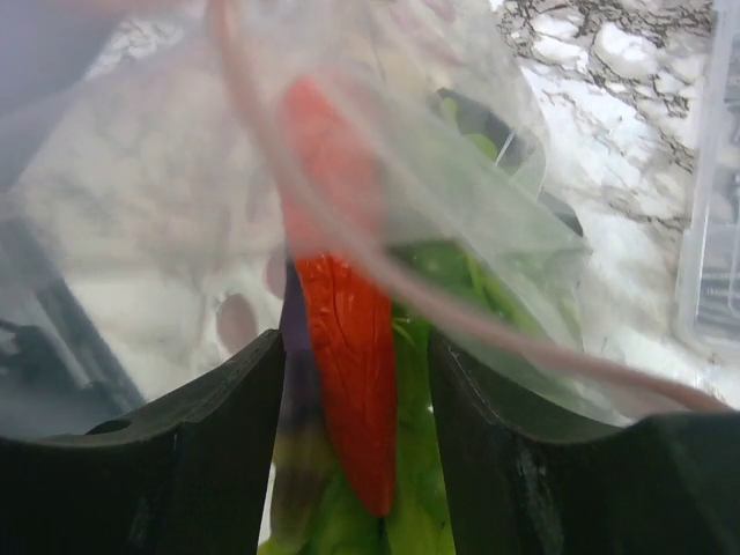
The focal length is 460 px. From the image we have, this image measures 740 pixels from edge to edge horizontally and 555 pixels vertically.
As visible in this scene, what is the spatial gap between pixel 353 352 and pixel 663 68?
0.229 metres

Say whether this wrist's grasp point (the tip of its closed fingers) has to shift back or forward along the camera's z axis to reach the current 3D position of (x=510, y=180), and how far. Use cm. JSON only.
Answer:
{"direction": "forward", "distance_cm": 9.4}

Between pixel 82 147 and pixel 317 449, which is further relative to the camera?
pixel 82 147

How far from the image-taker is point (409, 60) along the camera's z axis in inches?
10.95

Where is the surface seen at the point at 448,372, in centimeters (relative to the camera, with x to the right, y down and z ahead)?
(1.8, 2.2, 10.8)

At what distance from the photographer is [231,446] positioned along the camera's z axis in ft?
0.300

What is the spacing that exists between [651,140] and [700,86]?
35 millimetres

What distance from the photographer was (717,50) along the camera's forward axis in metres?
0.224

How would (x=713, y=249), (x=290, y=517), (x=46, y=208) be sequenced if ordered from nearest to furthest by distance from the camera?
(x=290, y=517)
(x=713, y=249)
(x=46, y=208)

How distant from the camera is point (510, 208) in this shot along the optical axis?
0.777 ft

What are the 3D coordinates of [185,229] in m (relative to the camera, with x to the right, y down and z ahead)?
(-0.142, -0.038, 0.342)

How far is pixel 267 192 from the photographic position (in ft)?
1.044

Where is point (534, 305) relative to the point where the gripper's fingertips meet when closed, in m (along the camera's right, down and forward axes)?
(0.086, -0.007, 0.076)

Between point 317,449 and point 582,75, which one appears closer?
point 317,449

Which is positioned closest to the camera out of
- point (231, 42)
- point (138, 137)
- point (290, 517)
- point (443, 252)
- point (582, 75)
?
point (290, 517)

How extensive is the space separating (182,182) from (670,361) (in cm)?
34.1

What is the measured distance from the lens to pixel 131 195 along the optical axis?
37.0 cm

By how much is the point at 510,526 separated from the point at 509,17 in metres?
0.291

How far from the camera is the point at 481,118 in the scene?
10.24 inches

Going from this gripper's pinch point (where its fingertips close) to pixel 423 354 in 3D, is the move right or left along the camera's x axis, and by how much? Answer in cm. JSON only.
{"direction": "right", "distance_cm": 2.3}

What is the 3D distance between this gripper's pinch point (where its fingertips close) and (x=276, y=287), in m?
0.165

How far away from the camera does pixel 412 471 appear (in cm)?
14.5

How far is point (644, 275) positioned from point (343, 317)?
0.167 m

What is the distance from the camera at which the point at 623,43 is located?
245mm

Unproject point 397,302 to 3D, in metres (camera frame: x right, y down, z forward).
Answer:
(0.008, 0.007, 0.152)

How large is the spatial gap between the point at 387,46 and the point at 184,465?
28.0 cm

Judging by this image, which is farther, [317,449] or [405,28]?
[405,28]
